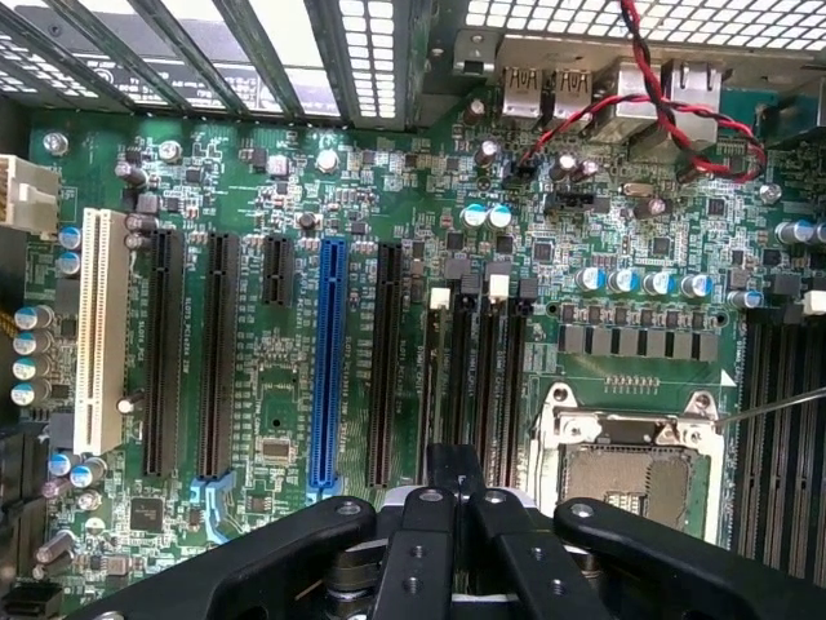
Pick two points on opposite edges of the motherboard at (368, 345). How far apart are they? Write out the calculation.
True size ~ 26.3 cm
Endpoints: (49, 361), (743, 327)
Size in pixels = sqrt((743 - 49)**2 + (361 - 327)**2) = 695 px
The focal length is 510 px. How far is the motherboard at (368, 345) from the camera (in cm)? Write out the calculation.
Depth = focal length * true size / size in pixels = 510 * 26.3 / 695 = 19.3 cm
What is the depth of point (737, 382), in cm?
19.6
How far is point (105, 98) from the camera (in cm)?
17.6
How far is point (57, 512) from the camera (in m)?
0.188
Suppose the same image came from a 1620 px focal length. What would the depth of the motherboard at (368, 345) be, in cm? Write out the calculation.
Depth = focal length * true size / size in pixels = 1620 * 26.3 / 695 = 61.3 cm
